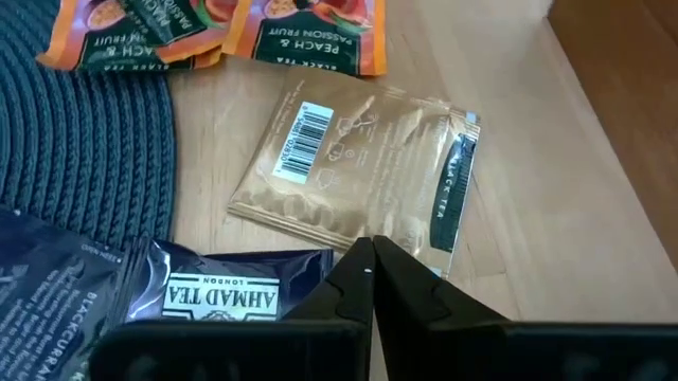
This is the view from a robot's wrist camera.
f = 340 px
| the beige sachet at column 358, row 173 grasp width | 2.8 in |
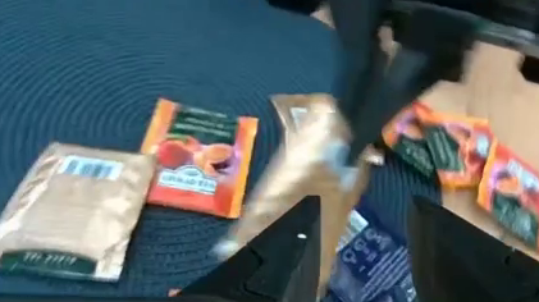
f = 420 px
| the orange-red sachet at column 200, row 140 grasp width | 2.6 in |
